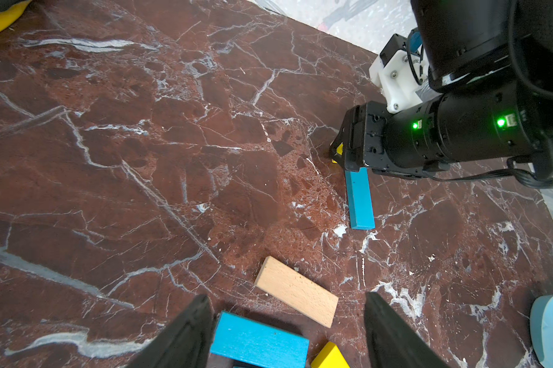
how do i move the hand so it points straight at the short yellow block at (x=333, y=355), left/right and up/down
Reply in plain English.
Correction is 47 mm right and 148 mm down.

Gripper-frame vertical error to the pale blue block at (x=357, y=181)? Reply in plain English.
It's 41 mm down.

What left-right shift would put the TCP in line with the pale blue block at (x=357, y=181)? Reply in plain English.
About 101 mm right.

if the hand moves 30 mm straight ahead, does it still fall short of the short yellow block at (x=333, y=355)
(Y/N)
Y

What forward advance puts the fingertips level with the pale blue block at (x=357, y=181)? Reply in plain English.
About 203 mm along the axis.

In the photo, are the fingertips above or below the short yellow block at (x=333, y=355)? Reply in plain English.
In the photo, the fingertips are above the short yellow block at (x=333, y=355).

